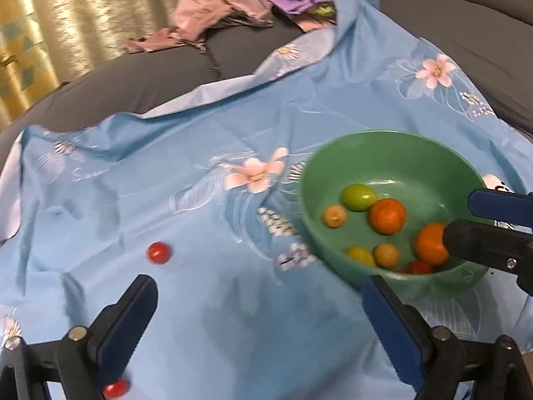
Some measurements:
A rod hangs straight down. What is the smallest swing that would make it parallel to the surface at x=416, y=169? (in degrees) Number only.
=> 17
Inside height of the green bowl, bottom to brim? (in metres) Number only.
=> 0.074
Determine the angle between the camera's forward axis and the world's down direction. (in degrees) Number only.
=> 45
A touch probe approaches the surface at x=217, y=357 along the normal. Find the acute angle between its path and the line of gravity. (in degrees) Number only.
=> 0
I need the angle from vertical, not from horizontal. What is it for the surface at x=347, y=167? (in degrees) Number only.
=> 21
